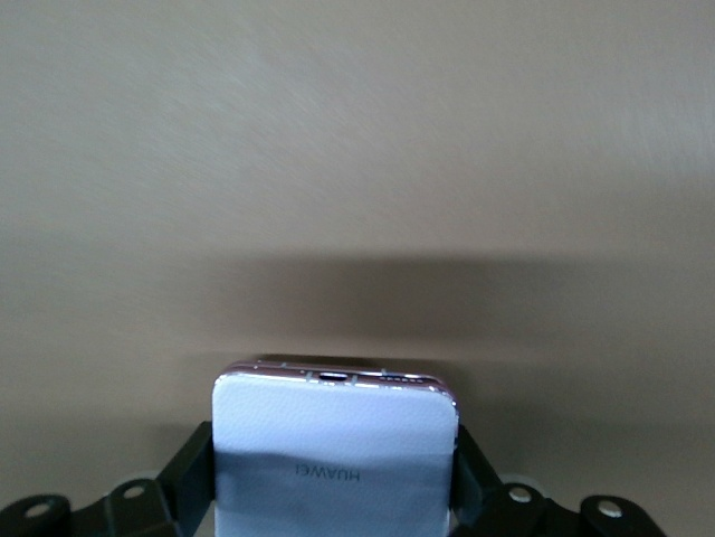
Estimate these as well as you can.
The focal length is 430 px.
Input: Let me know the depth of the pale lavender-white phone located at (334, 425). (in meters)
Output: 0.127 m.
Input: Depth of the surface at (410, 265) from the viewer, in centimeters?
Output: 15.1 cm.
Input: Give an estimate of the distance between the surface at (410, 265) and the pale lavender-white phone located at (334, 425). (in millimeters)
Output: 59 mm.
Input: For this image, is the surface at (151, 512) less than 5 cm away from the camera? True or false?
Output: False.
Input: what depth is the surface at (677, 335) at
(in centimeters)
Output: 15.7 cm.
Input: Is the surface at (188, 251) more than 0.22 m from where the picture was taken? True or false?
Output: False.
